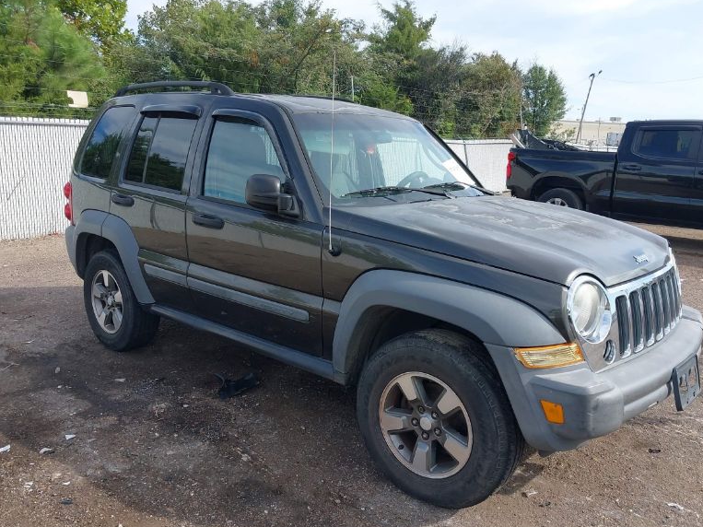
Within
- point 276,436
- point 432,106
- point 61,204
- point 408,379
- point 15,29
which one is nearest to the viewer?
point 408,379

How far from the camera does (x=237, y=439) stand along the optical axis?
151 inches

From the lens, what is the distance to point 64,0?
3474 centimetres

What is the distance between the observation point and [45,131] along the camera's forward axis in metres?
10.4

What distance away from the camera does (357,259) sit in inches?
133

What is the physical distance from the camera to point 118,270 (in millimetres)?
4958

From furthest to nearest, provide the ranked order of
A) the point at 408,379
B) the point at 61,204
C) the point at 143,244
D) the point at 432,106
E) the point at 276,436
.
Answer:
the point at 432,106 → the point at 61,204 → the point at 143,244 → the point at 276,436 → the point at 408,379

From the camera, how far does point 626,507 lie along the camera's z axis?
10.6ft

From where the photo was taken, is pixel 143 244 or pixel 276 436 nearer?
pixel 276 436

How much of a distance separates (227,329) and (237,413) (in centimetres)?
54

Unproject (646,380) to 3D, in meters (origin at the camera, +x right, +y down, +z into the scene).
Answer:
(1.35, 0.53, 2.97)

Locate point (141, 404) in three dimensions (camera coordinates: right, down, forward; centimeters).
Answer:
(-139, 93, 432)

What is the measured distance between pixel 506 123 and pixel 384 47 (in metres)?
8.02

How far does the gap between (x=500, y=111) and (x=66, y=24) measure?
1845 centimetres

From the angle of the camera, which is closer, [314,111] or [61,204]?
[314,111]

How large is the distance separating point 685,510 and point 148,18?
2964cm

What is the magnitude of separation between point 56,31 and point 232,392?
1852cm

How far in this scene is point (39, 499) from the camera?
3.23 metres

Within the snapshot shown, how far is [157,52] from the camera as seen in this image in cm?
2326

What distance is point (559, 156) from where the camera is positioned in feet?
34.9

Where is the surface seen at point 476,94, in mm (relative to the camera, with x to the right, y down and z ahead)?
(5811, -7840, 30225)

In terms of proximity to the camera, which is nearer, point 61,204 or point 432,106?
point 61,204

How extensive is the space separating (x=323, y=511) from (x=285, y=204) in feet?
5.28
